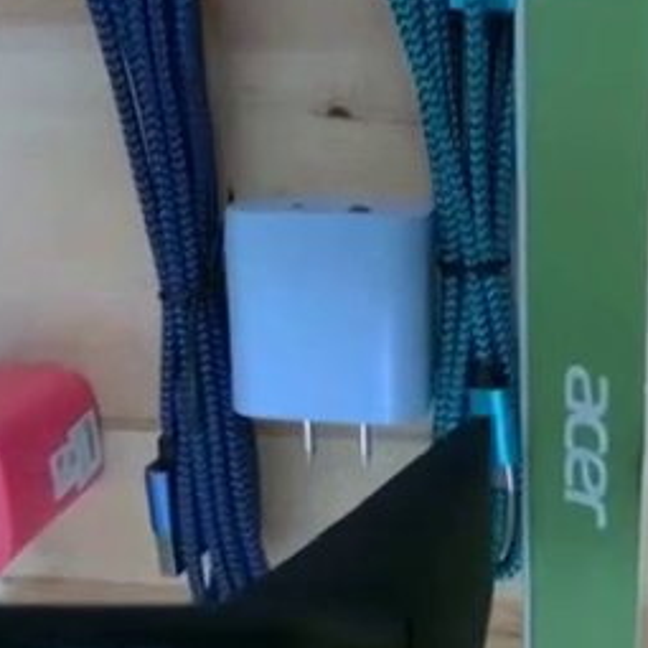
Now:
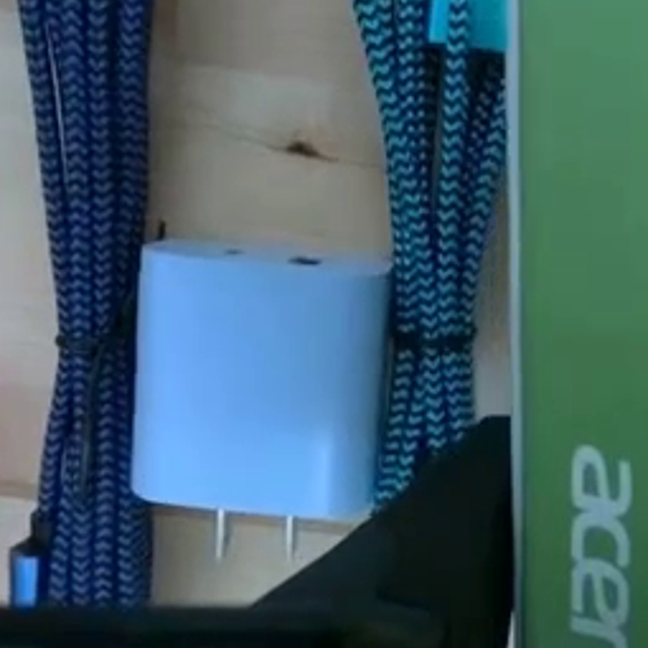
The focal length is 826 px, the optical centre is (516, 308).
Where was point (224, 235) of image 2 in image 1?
[286, 191]
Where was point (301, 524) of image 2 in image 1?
[372, 431]
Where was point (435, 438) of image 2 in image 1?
[482, 350]
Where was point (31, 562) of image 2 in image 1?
[162, 477]
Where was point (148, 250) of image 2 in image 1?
[229, 210]
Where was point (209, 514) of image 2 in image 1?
[298, 426]
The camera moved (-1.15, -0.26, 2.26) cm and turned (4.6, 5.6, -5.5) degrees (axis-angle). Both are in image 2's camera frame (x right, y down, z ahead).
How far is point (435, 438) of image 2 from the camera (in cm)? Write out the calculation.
In image 1: (482, 350)
Lens distortion: small
Corrected for the turn = (482, 350) rotated by (-4.6, -5.6, 5.5) degrees = (393, 410)
Shift in x = 393 - 435 = -42 px
Pixels from centre = 393 - 516 = -123 px
Depth = (focal length * move right - pixels from centre * move ahead) / shift = (826 * (-1.15) - (-123) * 2.26) / (-42) = (-949.9 - (-277.98)) / (-42) = -671.92 / (-42) = 16.0 cm
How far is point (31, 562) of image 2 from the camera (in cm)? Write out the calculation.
In image 1: (162, 477)
Lens distortion: small
Corrected for the turn = (162, 477) rotated by (-4.6, -5.6, 5.5) degrees = (35, 516)
Shift in y = 516 - 562 = -46 px
Pixels from centre = 516 - 308 = 208 px
Depth = (focal length * move down - pixels from centre * move ahead) / shift = (826 * (-0.26) - 208 * 2.26) / (-46) = (-214.76 - 470.08) / (-46) = -684.84 / (-46) = 14.9 cm
